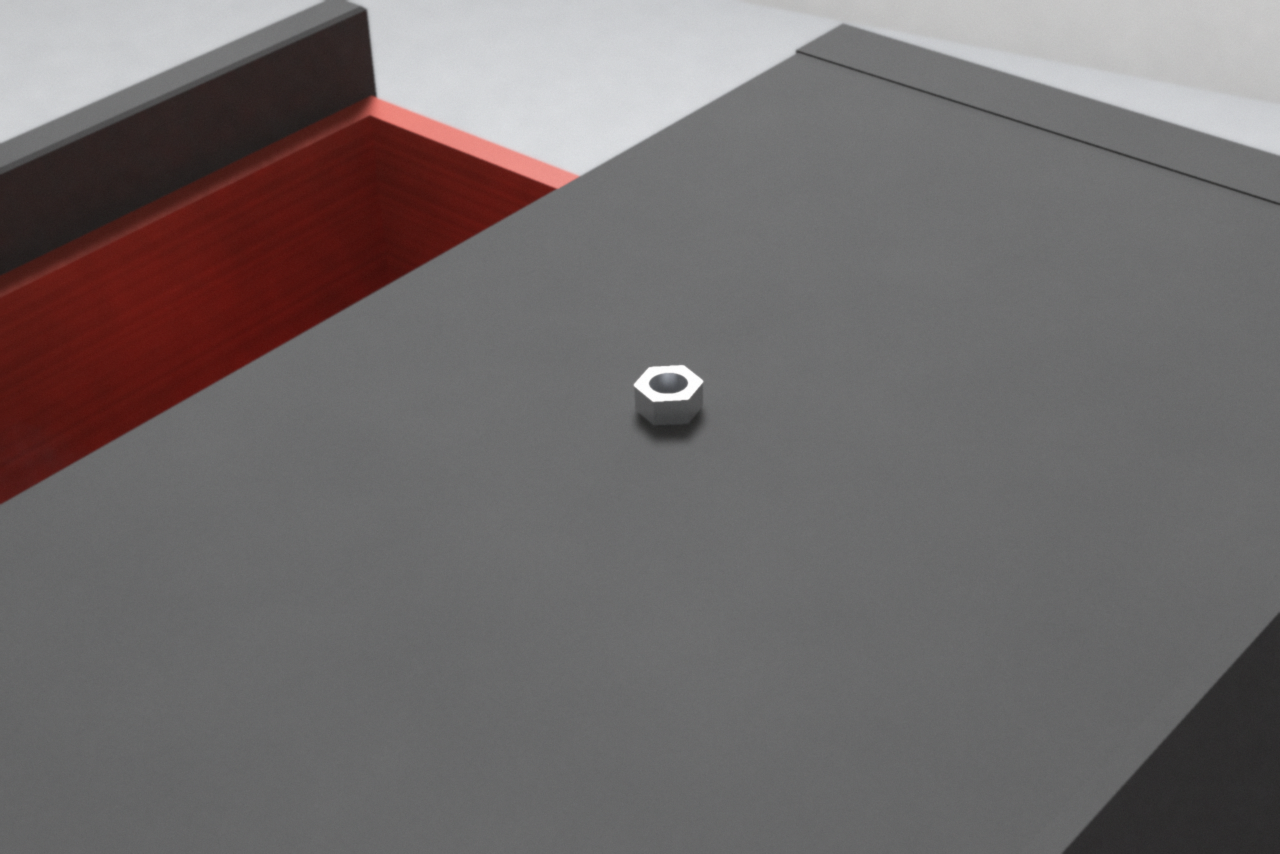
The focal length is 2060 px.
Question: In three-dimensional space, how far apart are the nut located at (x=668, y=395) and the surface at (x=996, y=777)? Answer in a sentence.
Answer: From the nut located at (x=668, y=395) to the surface at (x=996, y=777) it is 92 millimeters.

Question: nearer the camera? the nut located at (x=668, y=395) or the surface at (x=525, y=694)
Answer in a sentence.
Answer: When the nut located at (x=668, y=395) and the surface at (x=525, y=694) are compared by distance to the camera, the closer is the surface at (x=525, y=694).

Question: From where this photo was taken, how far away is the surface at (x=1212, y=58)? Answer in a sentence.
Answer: From where the picture was taken, the surface at (x=1212, y=58) is about 3271 millimeters away.

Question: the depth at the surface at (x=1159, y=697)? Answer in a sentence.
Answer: The photo places the surface at (x=1159, y=697) at a depth of 277 millimeters.

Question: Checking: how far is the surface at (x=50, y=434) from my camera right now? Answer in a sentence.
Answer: The surface at (x=50, y=434) appears at a camera distance of 483 millimeters.

